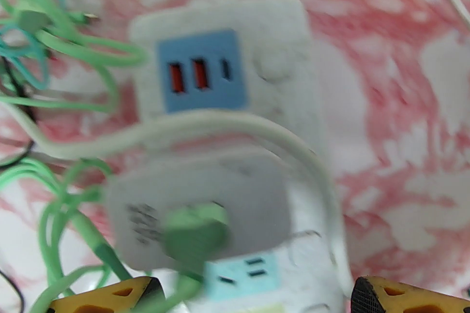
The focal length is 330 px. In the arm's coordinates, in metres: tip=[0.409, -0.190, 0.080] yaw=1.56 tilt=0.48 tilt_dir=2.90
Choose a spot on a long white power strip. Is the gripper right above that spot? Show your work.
Long white power strip: at (271, 305)
Spot straight below the gripper: (222, 220)
Offset right in the picture ~ 0.020 m
Offset up in the picture ~ -0.037 m
Picture right, in the arm's axes = (cos(yaw), sin(yaw)) = (cos(1.56), sin(1.56)) = (0.011, 1.000)
Picture up, in the arm's axes = (-sin(yaw), cos(yaw)) = (-1.000, 0.011)
Move = offset right * picture right + offset up * picture up = 0.020 * (0.011, 1.000) + (-0.037) * (-1.000, 0.011) = (0.037, 0.020) m
Target = tip + move = (0.409, -0.190) + (0.037, 0.020) = (0.446, -0.170) m
Distance to move = sqrt(0.037**2 + 0.020**2) = 0.042 m
Lined up (within 0.02 m)? 0.042 >= 0.02, so no
